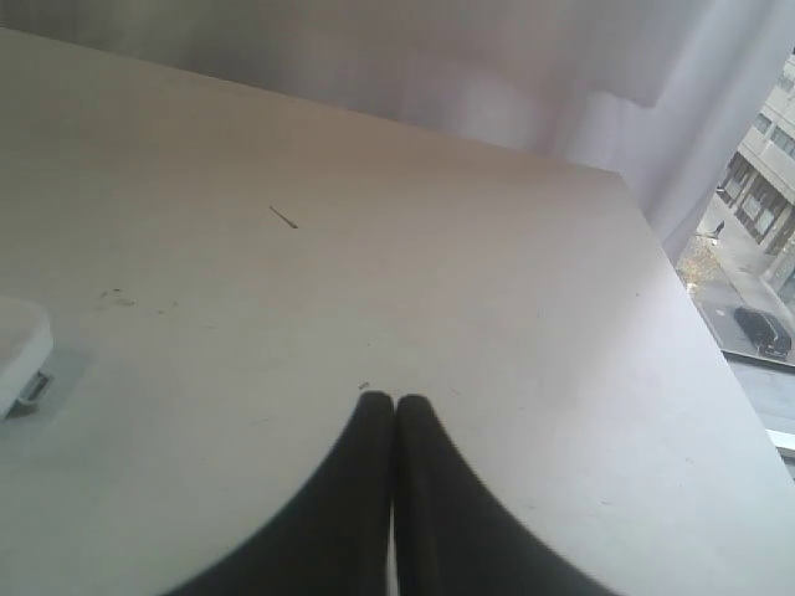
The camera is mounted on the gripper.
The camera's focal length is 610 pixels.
Measured only along the gripper's pointing direction, how far away from the fingertips is the strip at (19,354)? Tell me briefly.
Answer: Something like 15.2 cm.
Which way, and how far, should the hand shift sideways to be centered on the strip at (19,354)? Answer in a sentence.
Answer: My estimate is 17.0 cm left.
